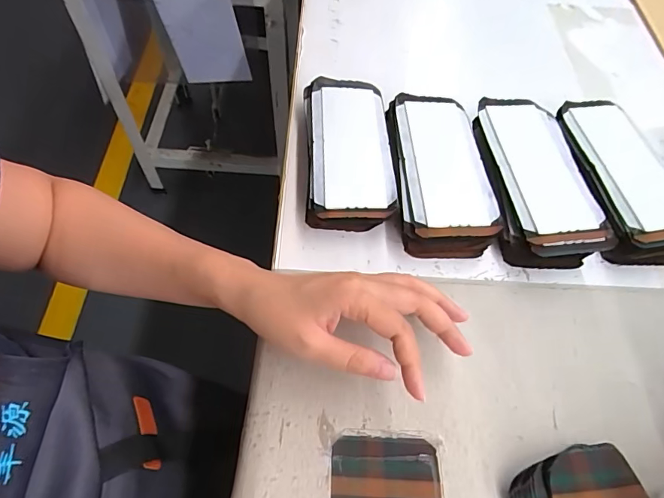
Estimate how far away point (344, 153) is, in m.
0.39
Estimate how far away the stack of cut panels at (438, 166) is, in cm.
39.5
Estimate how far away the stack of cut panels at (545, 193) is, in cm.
39.5
